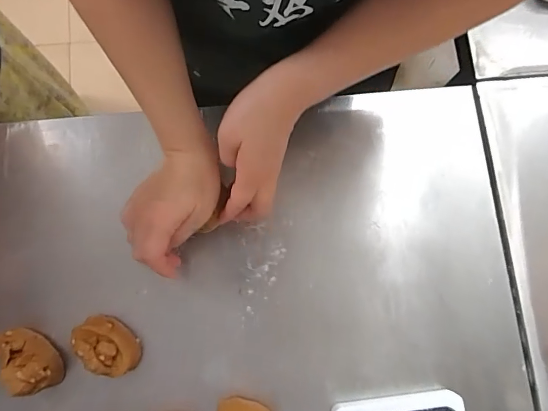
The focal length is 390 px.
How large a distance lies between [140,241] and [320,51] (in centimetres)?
22.9

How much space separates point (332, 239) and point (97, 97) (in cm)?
110.3

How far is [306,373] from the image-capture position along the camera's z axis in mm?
412

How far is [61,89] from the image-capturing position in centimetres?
94.2

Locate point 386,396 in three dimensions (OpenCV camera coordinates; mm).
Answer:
(114, 194, 400)

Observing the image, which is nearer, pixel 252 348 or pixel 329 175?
pixel 252 348

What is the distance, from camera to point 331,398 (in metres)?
0.408

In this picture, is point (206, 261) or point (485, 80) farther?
point (485, 80)

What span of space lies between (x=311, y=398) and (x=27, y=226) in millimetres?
373

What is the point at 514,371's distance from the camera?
0.430 meters

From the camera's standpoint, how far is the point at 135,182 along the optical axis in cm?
47.2

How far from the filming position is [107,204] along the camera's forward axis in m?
0.465

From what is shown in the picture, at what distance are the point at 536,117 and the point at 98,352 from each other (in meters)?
0.558

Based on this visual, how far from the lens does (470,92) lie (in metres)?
0.498

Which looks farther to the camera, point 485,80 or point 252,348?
point 485,80

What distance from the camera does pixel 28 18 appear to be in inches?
59.69

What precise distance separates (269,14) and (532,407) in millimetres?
467

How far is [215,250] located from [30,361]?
20.9 centimetres

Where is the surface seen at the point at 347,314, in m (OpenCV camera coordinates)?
(0.080, 0.119, 0.431)

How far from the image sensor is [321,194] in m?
0.459

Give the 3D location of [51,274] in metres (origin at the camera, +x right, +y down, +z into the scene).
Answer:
(-0.252, 0.078, 0.436)
